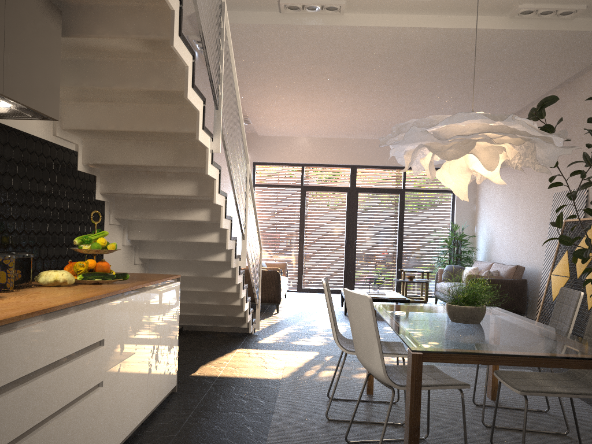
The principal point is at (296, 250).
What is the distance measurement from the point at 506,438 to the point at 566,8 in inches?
163

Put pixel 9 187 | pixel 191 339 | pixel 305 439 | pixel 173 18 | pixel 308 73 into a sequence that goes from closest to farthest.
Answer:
pixel 173 18
pixel 9 187
pixel 305 439
pixel 191 339
pixel 308 73

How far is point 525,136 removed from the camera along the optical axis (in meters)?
2.94

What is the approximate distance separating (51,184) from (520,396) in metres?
3.73

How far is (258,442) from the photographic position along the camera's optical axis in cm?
296

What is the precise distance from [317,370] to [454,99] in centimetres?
517

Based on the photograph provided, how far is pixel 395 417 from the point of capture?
3.47m

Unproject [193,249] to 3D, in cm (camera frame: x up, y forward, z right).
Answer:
(1, 462, -92)

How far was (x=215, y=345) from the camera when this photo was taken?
220 inches

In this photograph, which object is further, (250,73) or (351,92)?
(351,92)

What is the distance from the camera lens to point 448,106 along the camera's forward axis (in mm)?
8220

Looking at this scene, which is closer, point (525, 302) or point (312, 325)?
point (312, 325)

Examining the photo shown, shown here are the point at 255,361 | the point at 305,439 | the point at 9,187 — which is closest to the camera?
the point at 9,187

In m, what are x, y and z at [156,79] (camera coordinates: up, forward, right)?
(0.95, 2.83, -0.77)

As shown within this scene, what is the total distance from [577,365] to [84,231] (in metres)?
3.07

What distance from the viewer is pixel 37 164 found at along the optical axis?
2.92 metres

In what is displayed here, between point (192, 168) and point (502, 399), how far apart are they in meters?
2.91

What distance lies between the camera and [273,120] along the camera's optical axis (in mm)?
9663

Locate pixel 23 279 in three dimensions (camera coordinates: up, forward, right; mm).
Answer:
(-146, 2540, -1352)

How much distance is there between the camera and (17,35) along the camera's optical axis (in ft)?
6.93

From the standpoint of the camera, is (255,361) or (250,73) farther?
(250,73)

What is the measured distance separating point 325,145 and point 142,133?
8517 mm

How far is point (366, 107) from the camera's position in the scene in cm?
847
